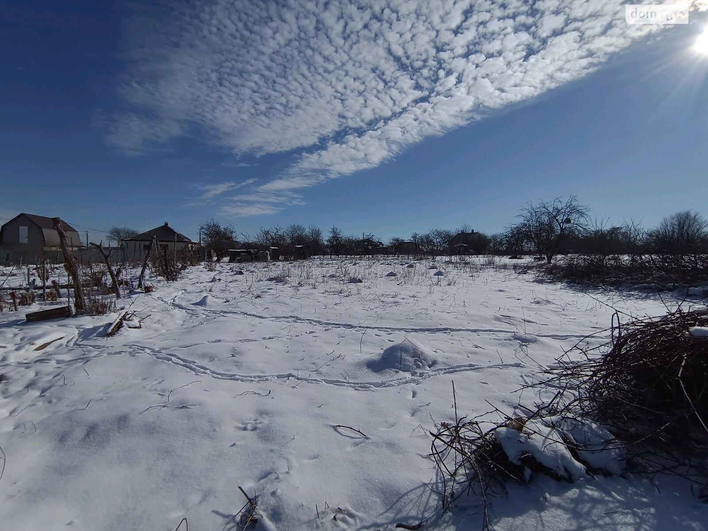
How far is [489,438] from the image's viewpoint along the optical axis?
5.88 feet

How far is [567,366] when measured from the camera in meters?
2.85

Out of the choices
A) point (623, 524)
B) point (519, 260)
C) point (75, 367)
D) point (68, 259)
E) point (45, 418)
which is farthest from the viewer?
point (519, 260)

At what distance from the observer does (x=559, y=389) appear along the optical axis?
2422 mm

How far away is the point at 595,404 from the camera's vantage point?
211 centimetres

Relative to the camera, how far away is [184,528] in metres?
1.44

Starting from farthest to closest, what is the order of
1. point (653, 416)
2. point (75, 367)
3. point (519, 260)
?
1. point (519, 260)
2. point (75, 367)
3. point (653, 416)

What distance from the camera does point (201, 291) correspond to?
26.4 ft

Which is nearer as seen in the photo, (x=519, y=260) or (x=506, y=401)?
(x=506, y=401)

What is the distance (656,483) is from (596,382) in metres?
0.64

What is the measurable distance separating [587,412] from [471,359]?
1261 mm

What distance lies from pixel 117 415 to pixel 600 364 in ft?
11.8

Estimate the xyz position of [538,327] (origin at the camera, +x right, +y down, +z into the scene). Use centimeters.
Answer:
(267, 90, 435)

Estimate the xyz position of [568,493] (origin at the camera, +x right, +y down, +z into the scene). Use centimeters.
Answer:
(111, 117, 155)

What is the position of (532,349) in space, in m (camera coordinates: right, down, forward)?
(2.09, 0.98, 3.51)

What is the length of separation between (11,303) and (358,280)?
7731 millimetres

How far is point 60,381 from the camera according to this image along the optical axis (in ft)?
9.57

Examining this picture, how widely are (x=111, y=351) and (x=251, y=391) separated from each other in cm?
224

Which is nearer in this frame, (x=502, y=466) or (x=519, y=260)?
(x=502, y=466)

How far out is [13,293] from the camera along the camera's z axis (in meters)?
5.62

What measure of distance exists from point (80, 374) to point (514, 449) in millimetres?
3898

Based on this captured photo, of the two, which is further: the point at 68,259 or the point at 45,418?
the point at 68,259

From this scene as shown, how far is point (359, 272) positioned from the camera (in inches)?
483
